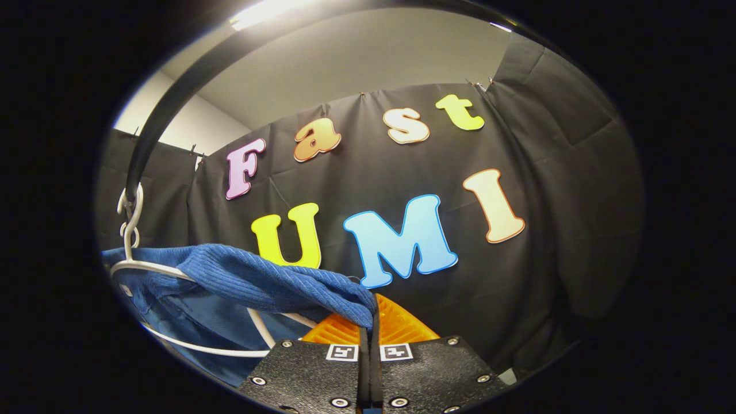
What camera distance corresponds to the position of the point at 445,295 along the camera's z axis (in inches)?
20.52

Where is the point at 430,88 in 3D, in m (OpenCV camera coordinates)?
(0.334, -0.762, 0.747)

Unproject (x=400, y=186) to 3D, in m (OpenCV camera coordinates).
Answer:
(0.109, -0.102, 0.641)

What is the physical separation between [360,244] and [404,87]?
92.5cm

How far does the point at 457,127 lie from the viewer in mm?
664

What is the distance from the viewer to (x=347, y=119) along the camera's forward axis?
2.413ft

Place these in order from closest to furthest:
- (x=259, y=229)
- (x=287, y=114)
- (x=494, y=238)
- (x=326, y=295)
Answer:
(x=326, y=295)
(x=494, y=238)
(x=259, y=229)
(x=287, y=114)

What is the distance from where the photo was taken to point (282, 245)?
636 mm

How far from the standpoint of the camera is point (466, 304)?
1.620 feet

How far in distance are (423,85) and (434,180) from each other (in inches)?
26.57

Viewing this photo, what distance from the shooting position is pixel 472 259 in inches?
21.23

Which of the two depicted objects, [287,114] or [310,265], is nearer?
[310,265]

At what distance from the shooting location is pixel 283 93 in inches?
67.47

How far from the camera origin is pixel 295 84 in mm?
1636

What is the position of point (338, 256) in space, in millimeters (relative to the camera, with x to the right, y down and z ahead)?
(-107, 176, 604)

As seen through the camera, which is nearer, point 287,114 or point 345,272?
point 345,272

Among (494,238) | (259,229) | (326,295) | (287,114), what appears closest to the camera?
(326,295)

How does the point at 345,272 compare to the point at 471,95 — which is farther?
the point at 471,95

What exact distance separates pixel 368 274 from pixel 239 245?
22.43 inches

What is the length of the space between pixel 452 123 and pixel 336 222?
2.256 ft

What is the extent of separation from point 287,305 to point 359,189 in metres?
0.567

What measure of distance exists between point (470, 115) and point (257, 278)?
0.978 meters

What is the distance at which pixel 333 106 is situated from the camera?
777mm
